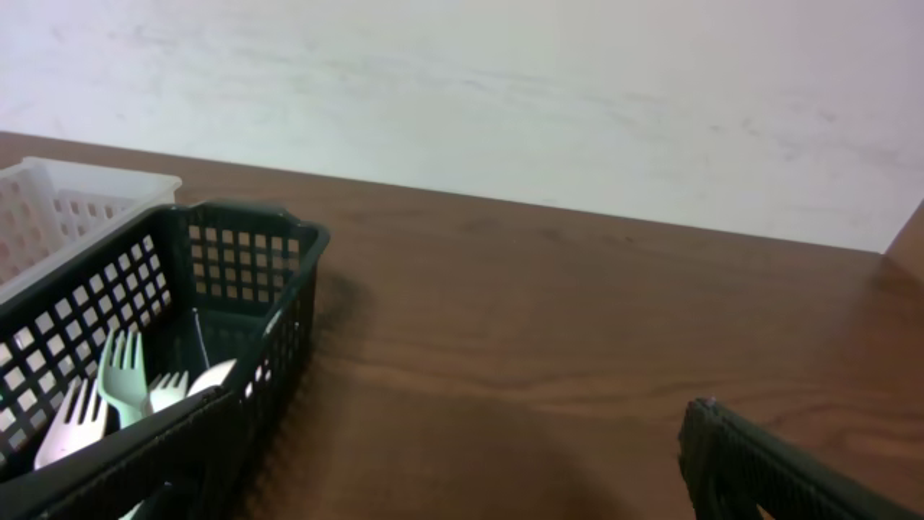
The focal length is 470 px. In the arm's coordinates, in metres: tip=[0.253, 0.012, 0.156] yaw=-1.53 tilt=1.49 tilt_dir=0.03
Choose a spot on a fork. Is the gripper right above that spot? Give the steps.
Fork: pixel (123, 380)
Spot straight below the gripper: below the picture
Offset right in the picture ≈ -0.184 m
Offset up in the picture ≈ 0.132 m
Picture right, in the arm's axes = (cos(yaw), sin(yaw)) = (cos(-1.53), sin(-1.53)) = (0.041, -0.999)
Picture up, in the arm's axes = (-sin(yaw), cos(yaw)) = (0.999, 0.041)
Move = offset right · picture right + offset up · picture up = -0.184 · (0.041, -0.999) + 0.132 · (0.999, 0.041) = (0.124, 0.189) m
Target = tip + move = (0.253, 0.012) + (0.124, 0.189) = (0.377, 0.201) m
Length of the move = √(0.124² + 0.189²) = 0.226 m
Lined up (within 0.02 m)? 0.226 ≥ 0.02, so no
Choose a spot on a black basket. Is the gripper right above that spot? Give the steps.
Black basket: pixel (197, 276)
Spot straight below the gripper: below the picture
Offset right in the picture ≈ -0.186 m
Offset up in the picture ≈ 0.227 m
Picture right, in the arm's axes = (cos(yaw), sin(yaw)) = (cos(-1.53), sin(-1.53)) = (0.041, -0.999)
Picture up, in the arm's axes = (-sin(yaw), cos(yaw)) = (0.999, 0.041)
Move = offset right · picture right + offset up · picture up = -0.186 · (0.041, -0.999) + 0.227 · (0.999, 0.041) = (0.219, 0.195) m
Target = tip + move = (0.253, 0.012) + (0.219, 0.195) = (0.472, 0.207) m
Length of the move = √(0.219² + 0.195²) = 0.293 m
Lined up (within 0.02 m)? 0.293 ≥ 0.02, so no
